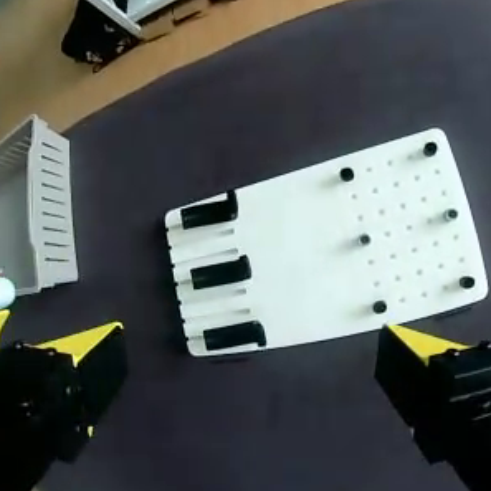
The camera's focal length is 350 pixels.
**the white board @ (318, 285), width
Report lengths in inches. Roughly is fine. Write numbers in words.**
six inches

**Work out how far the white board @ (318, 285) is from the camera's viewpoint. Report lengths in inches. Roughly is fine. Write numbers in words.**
twelve inches

